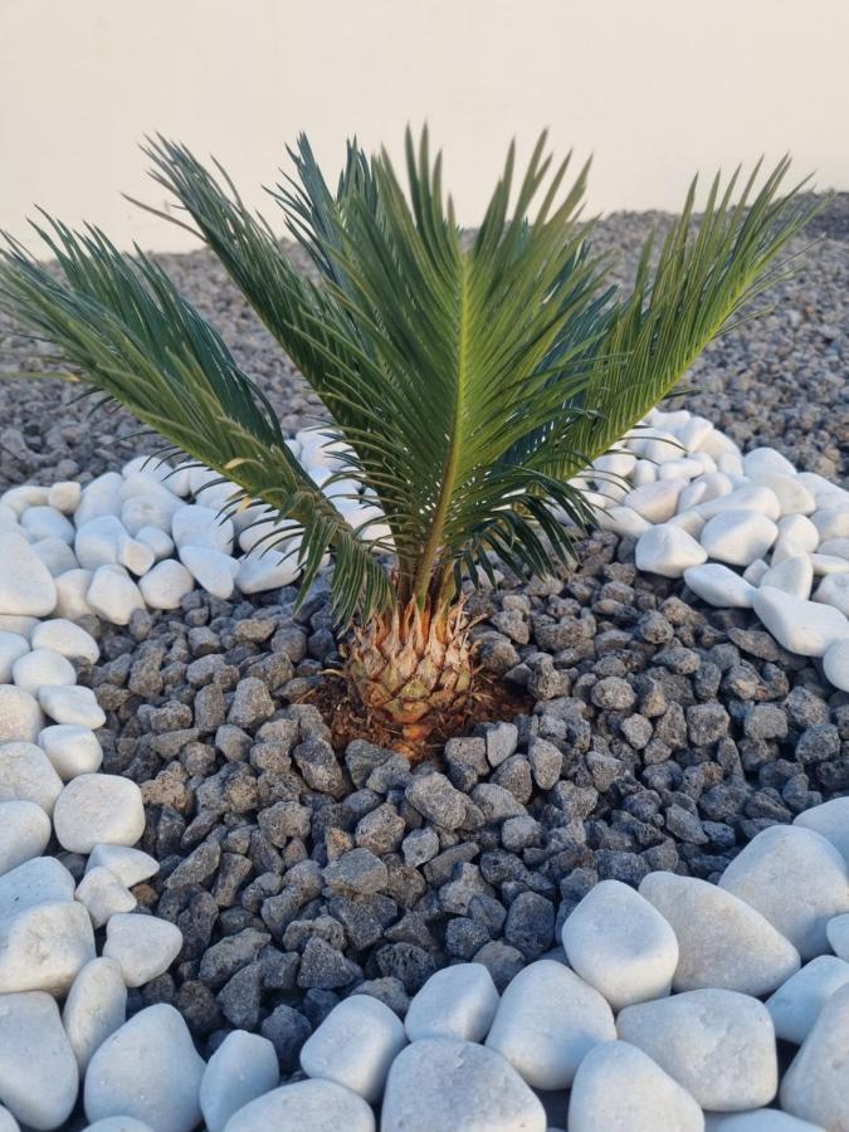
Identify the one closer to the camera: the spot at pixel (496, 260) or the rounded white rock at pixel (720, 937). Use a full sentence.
Between the spot at pixel (496, 260) and the rounded white rock at pixel (720, 937), the one closer to the camera is the spot at pixel (496, 260).
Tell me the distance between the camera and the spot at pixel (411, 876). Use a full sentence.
The picture puts the spot at pixel (411, 876) at a depth of 33.2 inches.
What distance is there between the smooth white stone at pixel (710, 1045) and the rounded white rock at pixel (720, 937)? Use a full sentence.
The real-world distance between the smooth white stone at pixel (710, 1045) and the rounded white rock at pixel (720, 937) is approximately 2.7 inches.
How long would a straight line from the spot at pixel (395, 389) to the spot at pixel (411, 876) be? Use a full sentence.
The spot at pixel (411, 876) lies at a distance from the spot at pixel (395, 389) of about 10.4 inches.
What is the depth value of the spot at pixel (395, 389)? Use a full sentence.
The distance between the lens and the spot at pixel (395, 389) is 29.5 inches.
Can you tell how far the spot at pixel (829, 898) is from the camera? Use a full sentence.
The spot at pixel (829, 898) lies at roughly 31.4 inches from the camera.
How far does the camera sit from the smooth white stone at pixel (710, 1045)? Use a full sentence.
The distance from the camera to the smooth white stone at pixel (710, 1045) is 28.2 inches.
